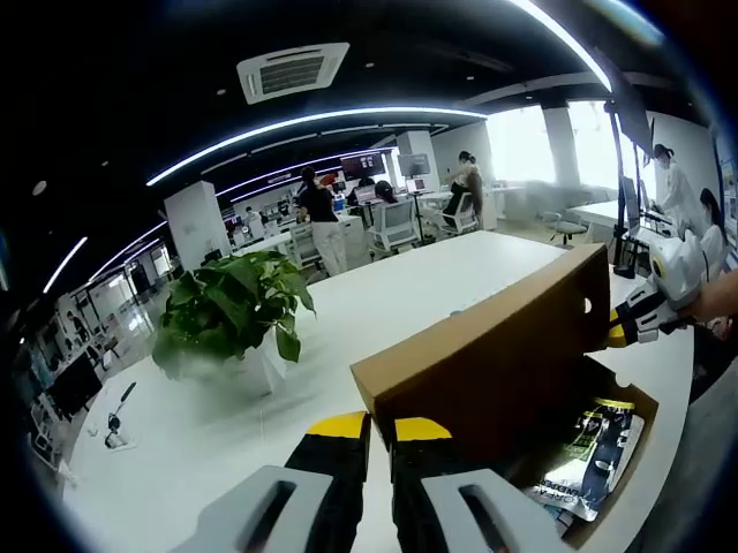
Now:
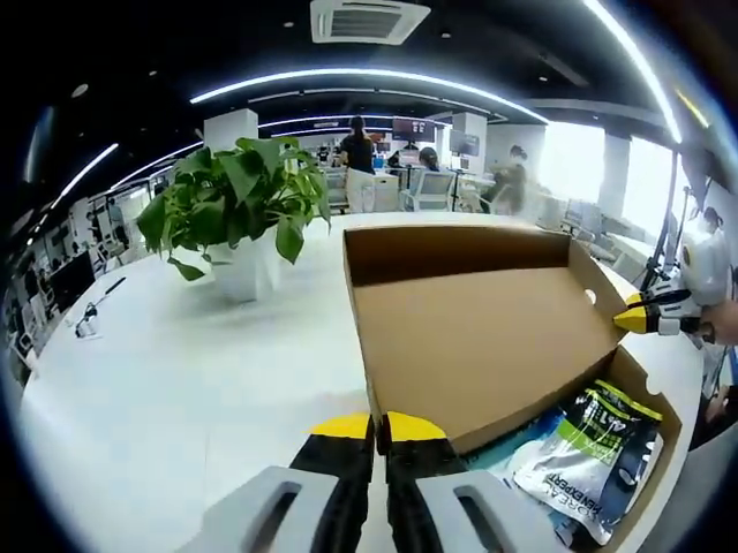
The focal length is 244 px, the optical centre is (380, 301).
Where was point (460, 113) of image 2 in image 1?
[402, 133]
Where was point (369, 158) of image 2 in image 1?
[329, 205]
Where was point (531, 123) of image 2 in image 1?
[470, 123]
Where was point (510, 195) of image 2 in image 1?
[470, 202]
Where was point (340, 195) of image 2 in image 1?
[310, 249]
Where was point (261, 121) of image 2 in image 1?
[217, 189]
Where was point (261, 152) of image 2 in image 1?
[240, 279]
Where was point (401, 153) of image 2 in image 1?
[358, 192]
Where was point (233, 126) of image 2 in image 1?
[192, 200]
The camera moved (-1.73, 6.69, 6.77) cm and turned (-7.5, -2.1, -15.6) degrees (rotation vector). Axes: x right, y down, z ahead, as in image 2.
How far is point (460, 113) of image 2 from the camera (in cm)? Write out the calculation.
Match in image 1: (402, 133)
Lens distortion: too large to triangulate
Estimated depth ≈ 426.6 cm
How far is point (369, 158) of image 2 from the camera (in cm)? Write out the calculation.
Match in image 1: (329, 205)
Lens distortion: too large to triangulate
Estimated depth ≈ 229.3 cm
